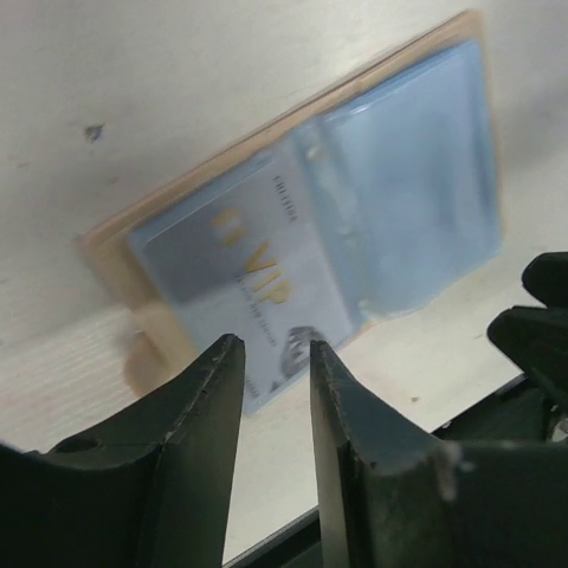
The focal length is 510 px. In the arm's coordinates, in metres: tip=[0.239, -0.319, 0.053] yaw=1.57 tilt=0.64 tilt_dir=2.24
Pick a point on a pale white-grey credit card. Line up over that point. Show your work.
Pale white-grey credit card: at (230, 253)
Where the gripper would land: (217, 288)
Error right in the picture ≈ 0.005 m
Error up in the picture ≈ 0.012 m
Picture right, in the arm's axes = (cos(yaw), sin(yaw)) = (cos(1.57), sin(1.57)) = (0.001, 1.000)
Picture up, in the arm's axes = (-sin(yaw), cos(yaw)) = (-1.000, 0.001)
Move = error right · picture right + error up · picture up = 0.005 · (0.001, 1.000) + 0.012 · (-1.000, 0.001) = (-0.012, 0.005) m
Goal = tip + move = (0.239, -0.319) + (-0.012, 0.005) = (0.227, -0.314) m
Length of the move = √((-0.012)² + 0.005²) = 0.013 m
Lined up already (within 0.02 m)? 0.013 < 0.02, so yes
